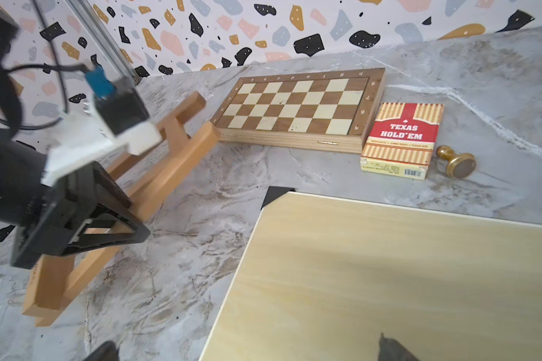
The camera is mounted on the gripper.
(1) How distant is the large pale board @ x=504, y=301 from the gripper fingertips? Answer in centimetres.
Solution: ~21.9cm
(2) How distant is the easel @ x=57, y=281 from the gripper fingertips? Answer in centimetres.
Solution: ~27.0cm
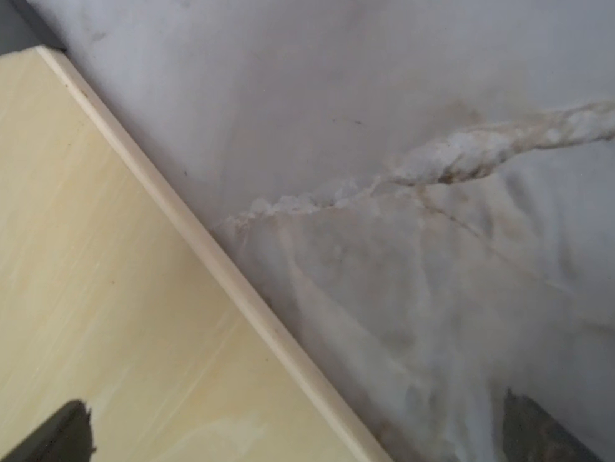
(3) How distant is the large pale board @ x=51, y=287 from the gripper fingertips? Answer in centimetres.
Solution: ~11.3cm
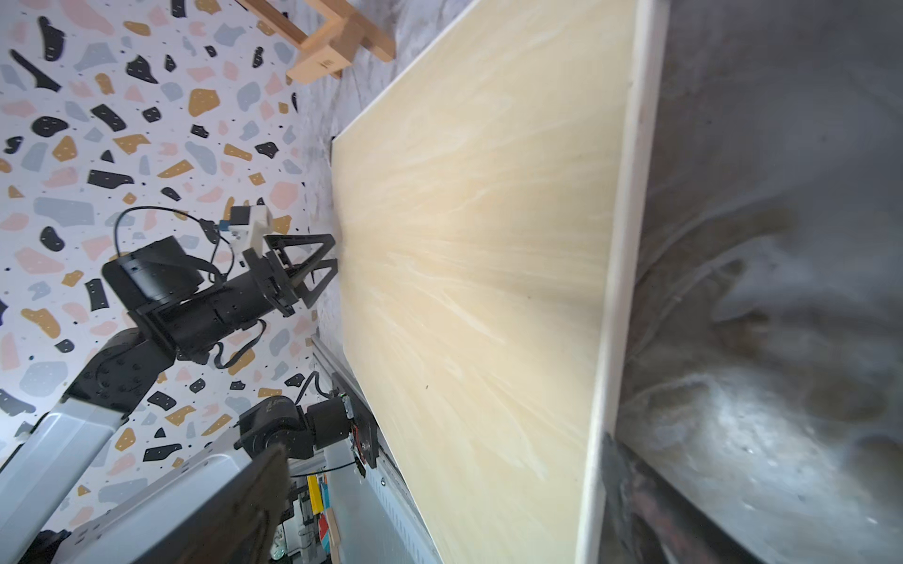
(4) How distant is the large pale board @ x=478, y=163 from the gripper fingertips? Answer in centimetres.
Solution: ~12.0cm
